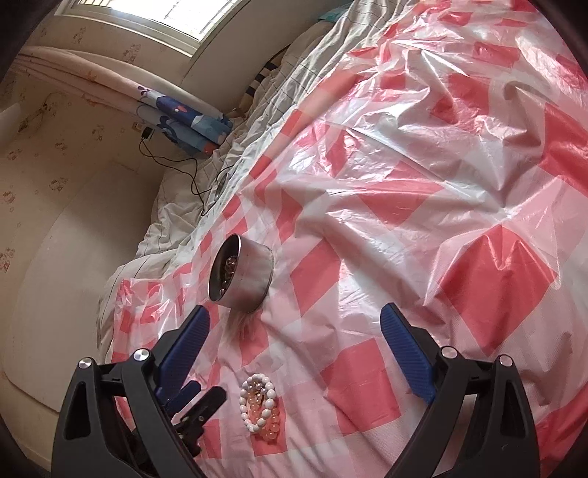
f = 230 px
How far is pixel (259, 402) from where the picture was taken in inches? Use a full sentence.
The camera sees pixel (259, 402) at a depth of 7.3 in.
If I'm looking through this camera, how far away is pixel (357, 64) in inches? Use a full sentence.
Judging by eye, pixel (357, 64) is 11.6 in from the camera.
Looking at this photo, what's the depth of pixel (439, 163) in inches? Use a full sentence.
Pixel (439, 163) appears at a camera distance of 5.6 in.
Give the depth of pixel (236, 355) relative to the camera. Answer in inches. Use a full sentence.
From where the picture was taken, pixel (236, 355) is about 9.9 in away.
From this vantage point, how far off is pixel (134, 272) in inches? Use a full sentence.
Looking through the camera, pixel (134, 272) is about 21.2 in away.
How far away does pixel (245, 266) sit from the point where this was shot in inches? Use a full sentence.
The picture puts pixel (245, 266) at a depth of 10.3 in.
